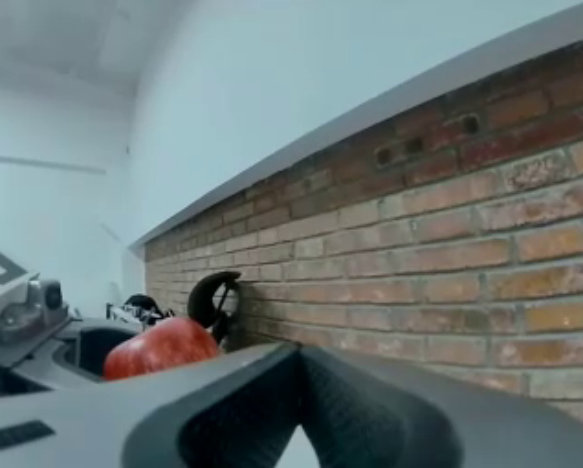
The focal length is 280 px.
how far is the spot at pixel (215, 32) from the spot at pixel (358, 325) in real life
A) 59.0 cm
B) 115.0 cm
B
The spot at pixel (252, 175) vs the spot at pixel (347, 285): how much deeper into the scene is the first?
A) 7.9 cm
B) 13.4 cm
B
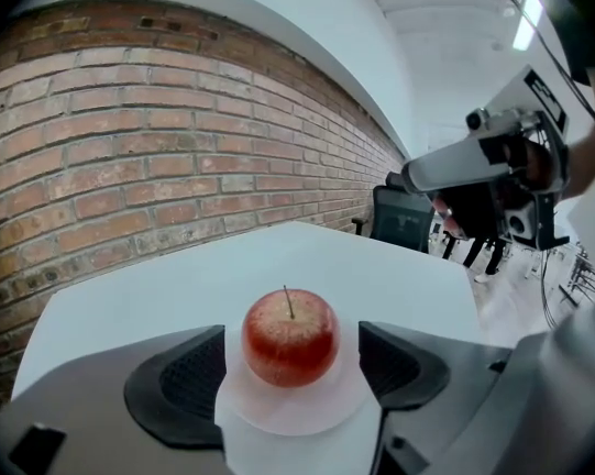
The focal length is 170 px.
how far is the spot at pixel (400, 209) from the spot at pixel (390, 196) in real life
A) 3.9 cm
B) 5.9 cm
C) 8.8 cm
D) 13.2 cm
D
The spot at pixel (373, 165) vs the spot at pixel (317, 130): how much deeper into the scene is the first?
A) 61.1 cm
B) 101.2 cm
A
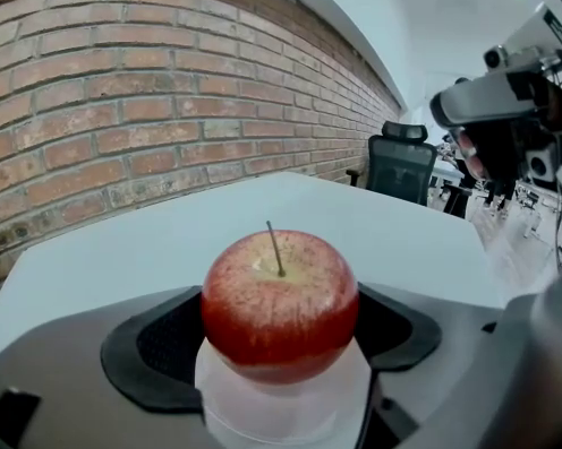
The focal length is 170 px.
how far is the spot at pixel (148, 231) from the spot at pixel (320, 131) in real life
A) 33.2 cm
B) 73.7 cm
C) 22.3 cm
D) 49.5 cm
B
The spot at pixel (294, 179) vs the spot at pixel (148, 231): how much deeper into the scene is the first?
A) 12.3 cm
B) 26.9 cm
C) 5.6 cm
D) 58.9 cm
B
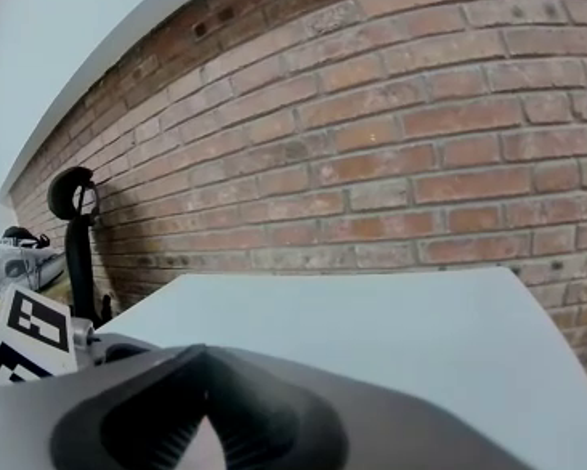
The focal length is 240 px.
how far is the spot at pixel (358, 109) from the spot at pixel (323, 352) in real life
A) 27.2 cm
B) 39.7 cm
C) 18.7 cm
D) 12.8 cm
B
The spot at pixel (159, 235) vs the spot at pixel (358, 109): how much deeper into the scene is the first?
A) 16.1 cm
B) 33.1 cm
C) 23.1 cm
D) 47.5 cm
C
